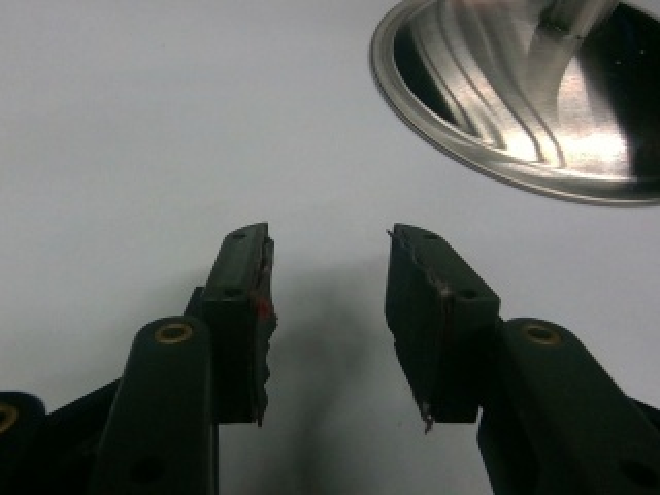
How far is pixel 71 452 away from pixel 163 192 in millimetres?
102

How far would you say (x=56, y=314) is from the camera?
0.12 meters

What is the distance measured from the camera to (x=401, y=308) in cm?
8.3

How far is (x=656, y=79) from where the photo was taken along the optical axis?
18.6 centimetres

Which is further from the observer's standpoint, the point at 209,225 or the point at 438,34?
the point at 438,34

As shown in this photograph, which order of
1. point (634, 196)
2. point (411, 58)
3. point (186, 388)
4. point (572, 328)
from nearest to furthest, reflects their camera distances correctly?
point (186, 388) < point (572, 328) < point (634, 196) < point (411, 58)

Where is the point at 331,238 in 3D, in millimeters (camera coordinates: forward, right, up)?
(137, 0, 3)

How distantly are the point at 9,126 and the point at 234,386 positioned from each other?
0.493 feet

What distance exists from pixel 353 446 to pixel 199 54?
0.17 m

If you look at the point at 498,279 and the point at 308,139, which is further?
the point at 308,139

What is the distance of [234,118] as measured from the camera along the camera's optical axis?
16.5 centimetres

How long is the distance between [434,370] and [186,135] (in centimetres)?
12.7

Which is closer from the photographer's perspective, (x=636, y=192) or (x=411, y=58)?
(x=636, y=192)

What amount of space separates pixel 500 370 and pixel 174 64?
176 millimetres

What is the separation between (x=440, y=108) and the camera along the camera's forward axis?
0.561ft

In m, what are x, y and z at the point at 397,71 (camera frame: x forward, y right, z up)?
(0.181, 0.026, 0.070)

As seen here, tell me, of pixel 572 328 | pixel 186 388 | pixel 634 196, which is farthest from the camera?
pixel 634 196

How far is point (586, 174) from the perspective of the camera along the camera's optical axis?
0.516ft

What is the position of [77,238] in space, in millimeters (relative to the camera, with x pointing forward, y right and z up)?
(129, -77, 3)

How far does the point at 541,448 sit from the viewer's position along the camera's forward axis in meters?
0.05

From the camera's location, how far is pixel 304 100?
0.17m

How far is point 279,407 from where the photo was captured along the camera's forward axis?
0.11m

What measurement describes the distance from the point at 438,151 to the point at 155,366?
0.434ft
